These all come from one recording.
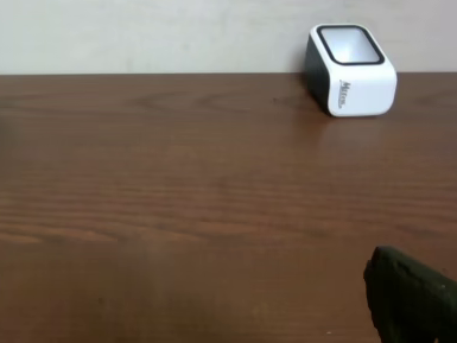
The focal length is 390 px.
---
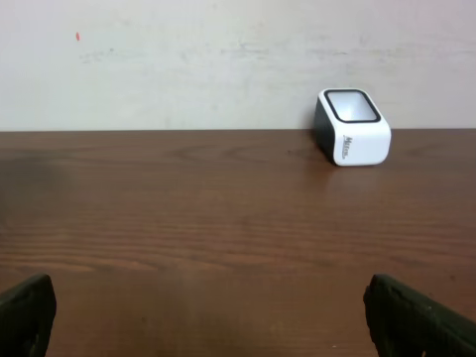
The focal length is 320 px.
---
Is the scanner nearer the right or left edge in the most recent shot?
Right.
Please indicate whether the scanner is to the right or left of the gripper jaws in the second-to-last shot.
Right.
